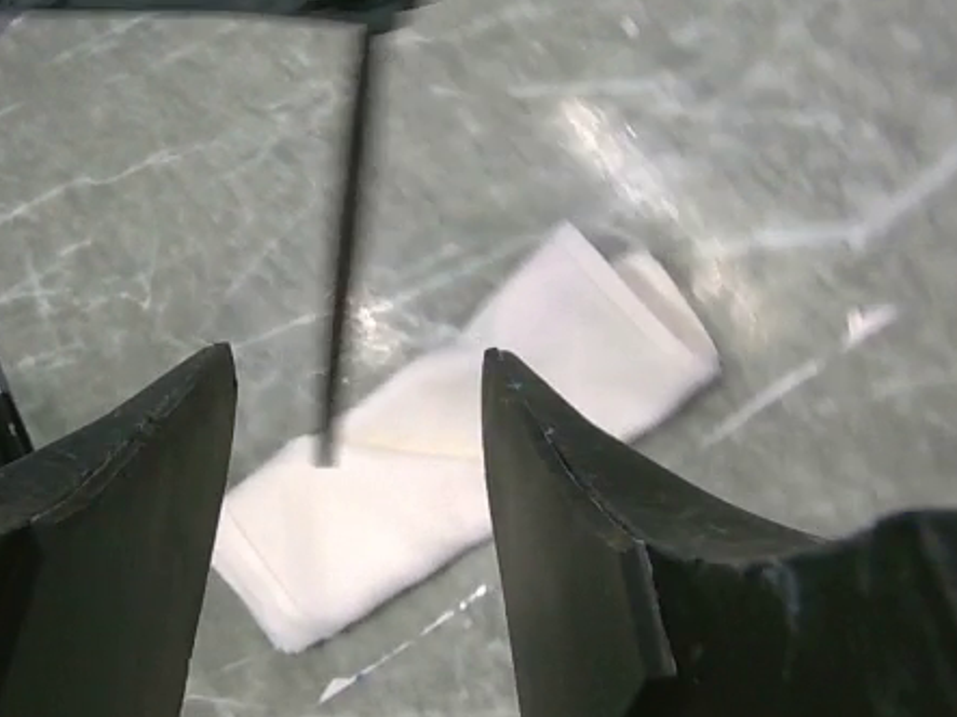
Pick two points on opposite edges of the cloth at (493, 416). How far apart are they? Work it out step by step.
Actual size ≈ 26.0 cm
Endpoints: (250, 611), (669, 276)
Size in pixels = √((669 - 250)² + (611 - 276)²) = 536 px
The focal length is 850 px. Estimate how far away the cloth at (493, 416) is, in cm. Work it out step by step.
Depth = focal length × actual size / size in pixels = 850 × 26.0 / 536 = 41.2 cm
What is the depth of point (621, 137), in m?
0.416
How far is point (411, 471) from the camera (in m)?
0.403
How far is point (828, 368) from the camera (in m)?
0.359
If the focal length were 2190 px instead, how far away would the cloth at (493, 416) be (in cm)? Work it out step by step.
Depth = focal length × actual size / size in pixels = 2190 × 26.0 / 536 = 106.2 cm
